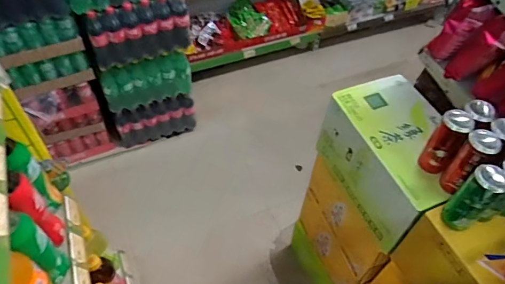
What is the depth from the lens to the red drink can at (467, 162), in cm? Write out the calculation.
Edges: (491, 132), (449, 193)
Actual span parallel to the image plane ≈ 14.2 cm
Span in the image = √((491 − 449)² + (193 − 132)²) = 74 px
Focal length ≈ 400 px
Distance = focal length × actual span / span in the image = 400 × 14.2 / 74 = 76.8 cm
